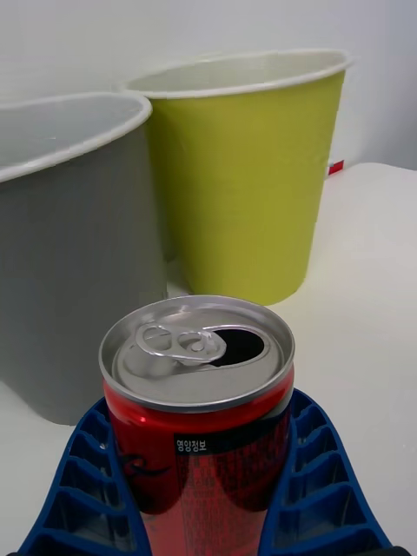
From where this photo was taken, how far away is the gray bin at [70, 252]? Around 0.191 metres.
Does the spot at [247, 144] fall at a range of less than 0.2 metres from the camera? Nope.
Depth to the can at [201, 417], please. Around 0.087 metres.
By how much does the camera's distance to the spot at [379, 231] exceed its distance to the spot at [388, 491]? Around 0.250 metres.
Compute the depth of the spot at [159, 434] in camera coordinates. Around 0.090 metres.
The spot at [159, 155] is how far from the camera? Around 0.290 metres.
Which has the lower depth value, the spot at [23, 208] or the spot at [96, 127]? The spot at [23, 208].
